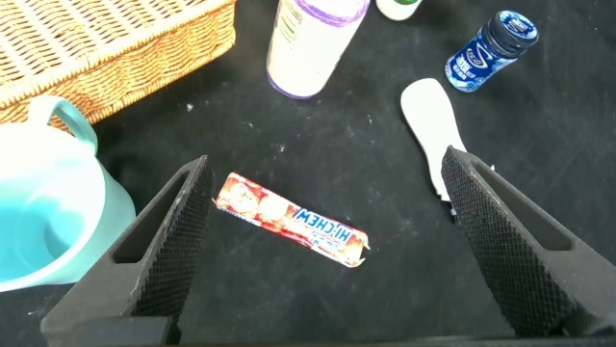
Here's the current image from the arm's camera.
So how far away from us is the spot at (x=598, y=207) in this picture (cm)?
36.0 cm, roughly.
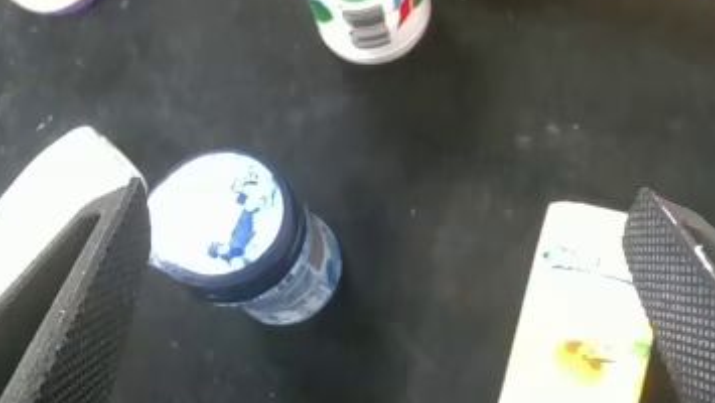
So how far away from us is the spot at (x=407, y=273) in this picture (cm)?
26.7 cm, roughly.
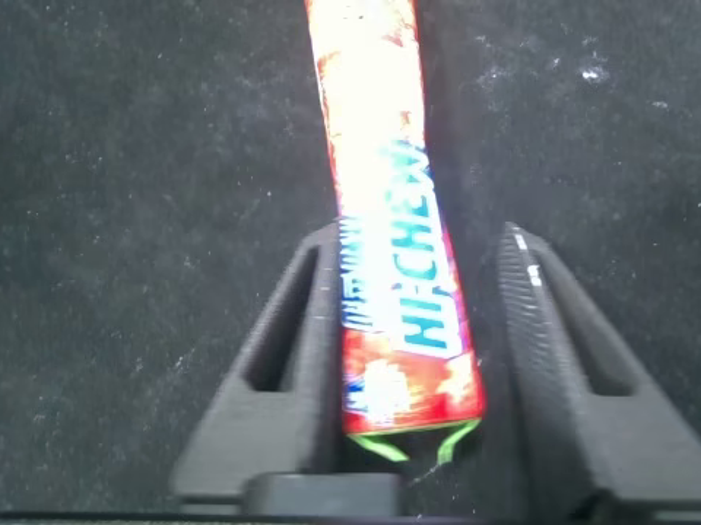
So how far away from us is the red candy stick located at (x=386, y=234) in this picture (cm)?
10.1 cm, roughly.
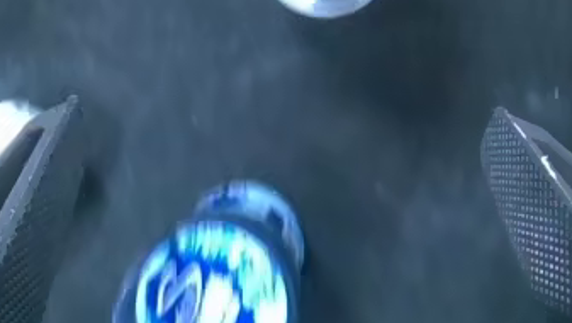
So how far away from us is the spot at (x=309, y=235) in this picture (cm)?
22.2 cm, roughly.
